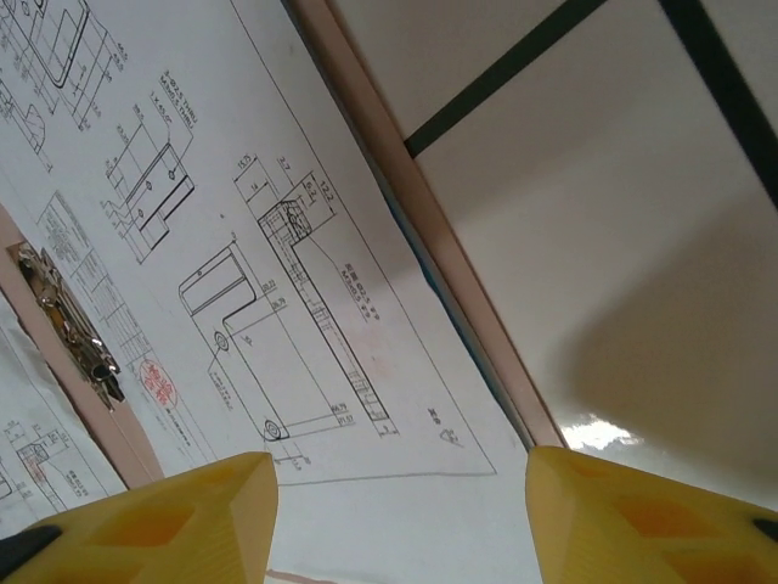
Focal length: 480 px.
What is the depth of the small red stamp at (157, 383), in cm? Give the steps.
True size ≈ 2.4 cm
Edges: (142, 364), (175, 405)
Apparent size = √((175 − 142)² + (405 − 364)²) = 53 px
Distance from the camera = focal length × true size / apparent size = 480 × 2.4 / 53 = 21.7 cm
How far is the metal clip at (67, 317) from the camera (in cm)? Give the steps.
True size ≈ 9.6 cm
Edges: (21, 245), (121, 402)
Apparent size = √((121 − 21)² + (402 − 245)²) = 186 px
Distance from the camera = focal length × true size / apparent size = 480 × 9.6 / 186 = 24.8 cm
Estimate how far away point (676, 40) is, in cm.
6.7
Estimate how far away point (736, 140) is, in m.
0.068
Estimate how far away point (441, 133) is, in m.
0.093
